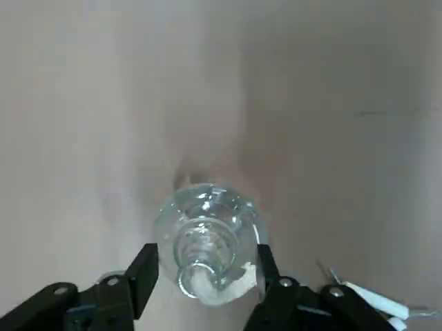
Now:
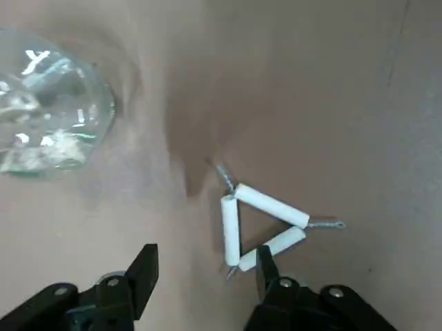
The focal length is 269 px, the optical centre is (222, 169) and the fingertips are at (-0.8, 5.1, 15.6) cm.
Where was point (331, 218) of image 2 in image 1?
[426, 309]
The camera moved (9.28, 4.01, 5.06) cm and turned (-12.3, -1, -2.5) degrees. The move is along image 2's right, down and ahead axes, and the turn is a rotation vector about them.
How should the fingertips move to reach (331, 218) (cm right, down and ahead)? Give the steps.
In image 1: (426, 309)
Lens distortion: small
Without the rotation = (426, 309) rotated by (12.3, 1, 2.5) degrees = (411, 251)
Shift in x = 411 - 331 = 80 px
Pixels from centre = 411 - 222 = 189 px
Depth = (focal length × move right - pixels from centre × move ahead) / shift = (269 × 9.28 - 189 × 5.06) / 80 = (2496.32 - 956.34) / 80 = 1539.98 / 80 = 19.2 cm
Right of the camera ≈ 7.9 cm
Down from the camera ≈ 3.6 cm
Offset = (right, down, depth) - fingertips = (7.9, 3.6, 19.2) - (-0.8, 5.1, 15.6) = (8.7, -1.5, 3.6) cm
Between the fingers? no
